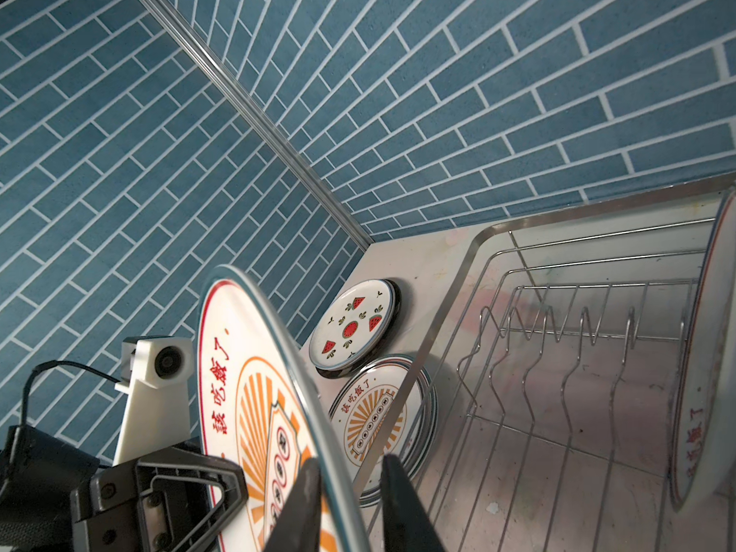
Let me check the distance from the surface at x=577, y=301 to the surface at x=670, y=70. Report lengths in millimeters. A rough figure will do. Format: JSON
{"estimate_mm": 242}
Let me check the distance from the surface at x=56, y=215 to the surface at x=6, y=213. Report lengths in millimeters. A rough figure will do. Format: JSON
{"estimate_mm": 68}
Let me check the distance from the surface at x=533, y=287 to the surface at x=161, y=502. Report lengths in millimeters. A rough figure will do. Format: JSON
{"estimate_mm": 446}
